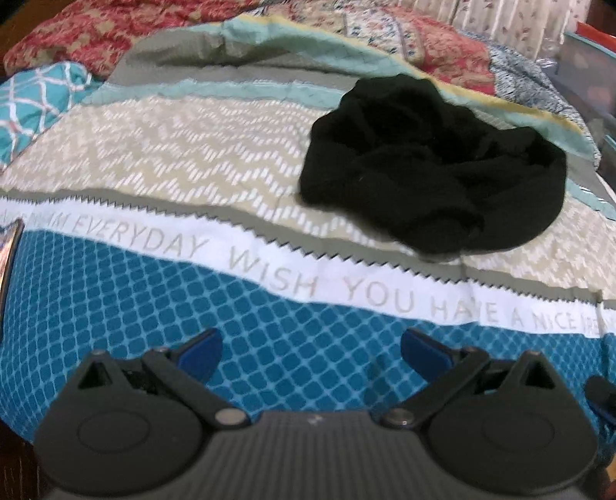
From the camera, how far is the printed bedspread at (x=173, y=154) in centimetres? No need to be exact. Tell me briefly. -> From the viewpoint of this photo, the printed bedspread at (x=173, y=154) is 26 cm away.
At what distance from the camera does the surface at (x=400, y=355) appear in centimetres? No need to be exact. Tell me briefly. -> The surface at (x=400, y=355) is at a depth of 17 cm.
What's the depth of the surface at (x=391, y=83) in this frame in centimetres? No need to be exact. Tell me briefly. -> In camera coordinates, the surface at (x=391, y=83) has a depth of 28 cm.
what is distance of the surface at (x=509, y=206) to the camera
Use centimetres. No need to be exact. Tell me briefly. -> The depth of the surface at (x=509, y=206) is 27 cm.
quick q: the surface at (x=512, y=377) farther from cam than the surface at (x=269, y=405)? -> No.
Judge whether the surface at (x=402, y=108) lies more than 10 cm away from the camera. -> Yes.
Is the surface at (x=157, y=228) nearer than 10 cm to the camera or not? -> No.
